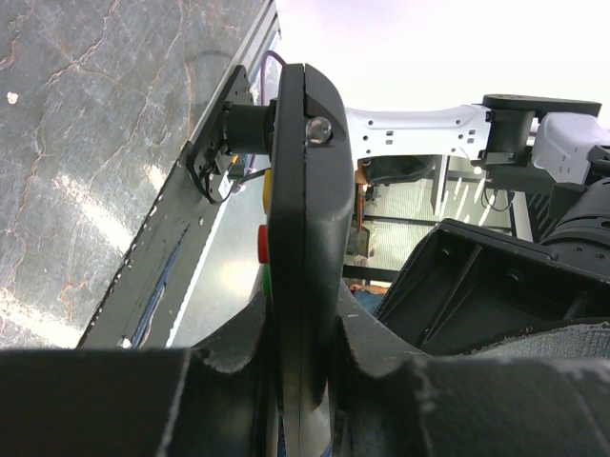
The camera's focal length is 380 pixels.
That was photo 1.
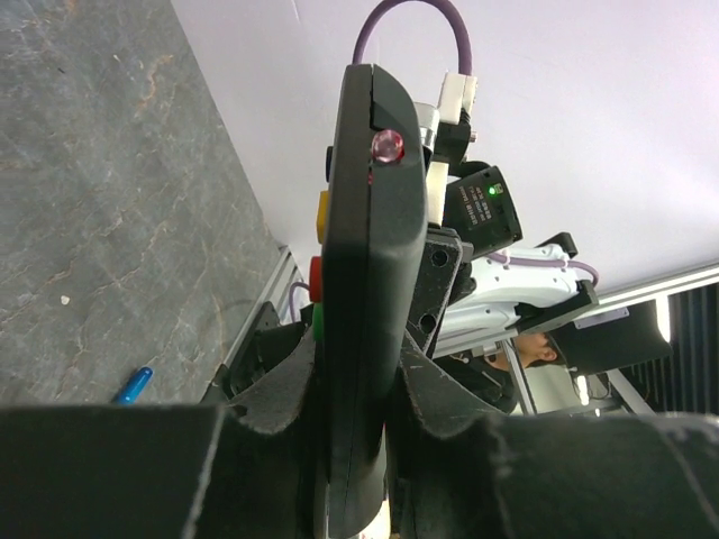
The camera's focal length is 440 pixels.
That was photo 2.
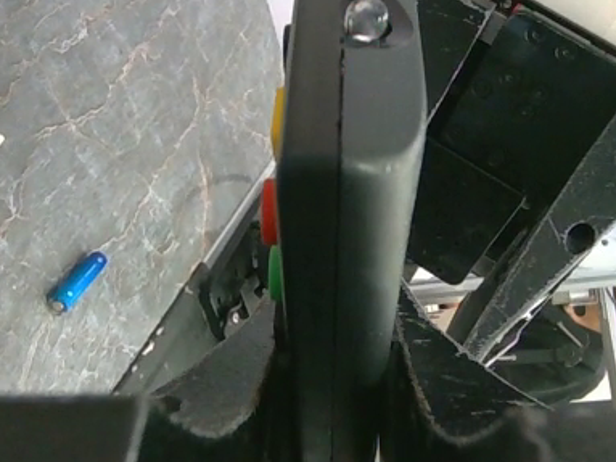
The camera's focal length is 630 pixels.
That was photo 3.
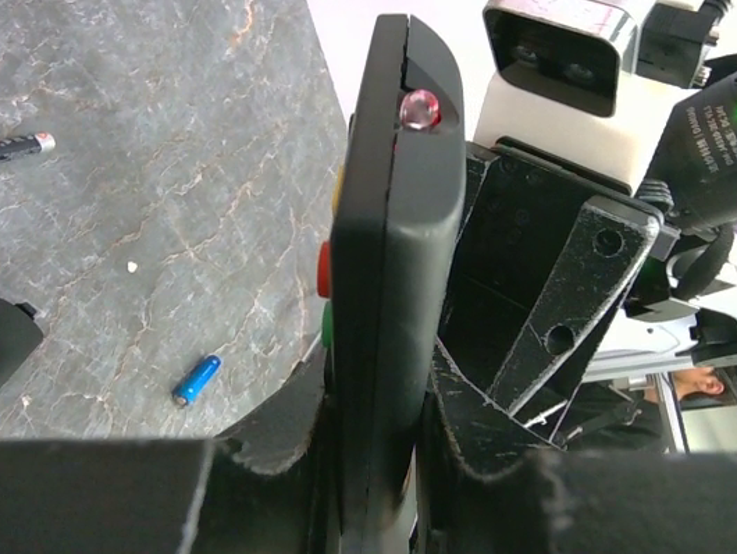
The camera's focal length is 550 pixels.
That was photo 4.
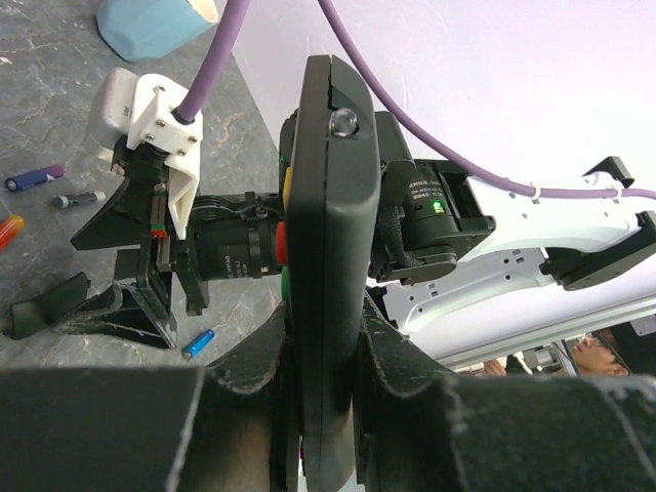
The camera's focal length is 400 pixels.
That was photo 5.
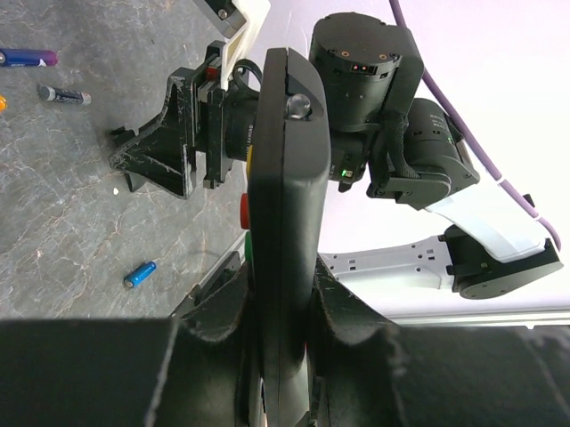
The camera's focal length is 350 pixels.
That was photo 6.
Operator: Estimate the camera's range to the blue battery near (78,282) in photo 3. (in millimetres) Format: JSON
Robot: {"value_mm": 335}
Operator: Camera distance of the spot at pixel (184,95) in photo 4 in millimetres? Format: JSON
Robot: {"value_mm": 403}
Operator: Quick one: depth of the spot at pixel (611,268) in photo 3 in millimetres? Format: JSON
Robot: {"value_mm": 499}
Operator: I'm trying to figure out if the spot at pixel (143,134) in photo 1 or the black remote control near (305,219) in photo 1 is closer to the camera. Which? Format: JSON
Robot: {"value": "black remote control near (305,219) in photo 1"}
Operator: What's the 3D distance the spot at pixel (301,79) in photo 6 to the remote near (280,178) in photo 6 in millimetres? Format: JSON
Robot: {"value_mm": 30}
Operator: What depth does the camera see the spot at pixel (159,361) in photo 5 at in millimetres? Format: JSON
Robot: {"value_mm": 343}
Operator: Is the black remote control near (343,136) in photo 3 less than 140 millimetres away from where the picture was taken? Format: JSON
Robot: {"value": true}
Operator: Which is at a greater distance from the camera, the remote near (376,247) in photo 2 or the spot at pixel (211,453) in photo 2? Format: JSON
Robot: {"value": "remote near (376,247) in photo 2"}
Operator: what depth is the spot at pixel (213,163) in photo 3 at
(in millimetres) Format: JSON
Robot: {"value_mm": 522}
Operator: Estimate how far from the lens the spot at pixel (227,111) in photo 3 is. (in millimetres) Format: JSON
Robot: {"value_mm": 561}
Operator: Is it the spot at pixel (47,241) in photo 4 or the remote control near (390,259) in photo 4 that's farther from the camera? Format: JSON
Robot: {"value": "spot at pixel (47,241) in photo 4"}
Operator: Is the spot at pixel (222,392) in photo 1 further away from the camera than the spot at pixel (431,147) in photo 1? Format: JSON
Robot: {"value": false}
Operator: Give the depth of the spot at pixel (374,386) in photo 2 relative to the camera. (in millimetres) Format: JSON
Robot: {"value_mm": 79}
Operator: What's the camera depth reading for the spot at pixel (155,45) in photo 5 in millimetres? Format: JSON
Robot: {"value_mm": 439}
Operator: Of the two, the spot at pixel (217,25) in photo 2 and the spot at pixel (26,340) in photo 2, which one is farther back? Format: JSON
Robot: {"value": "spot at pixel (217,25) in photo 2"}
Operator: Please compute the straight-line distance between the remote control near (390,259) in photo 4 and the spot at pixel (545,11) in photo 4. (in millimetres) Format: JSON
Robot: {"value_mm": 110}
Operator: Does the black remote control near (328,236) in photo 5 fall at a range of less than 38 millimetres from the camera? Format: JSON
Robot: {"value": false}
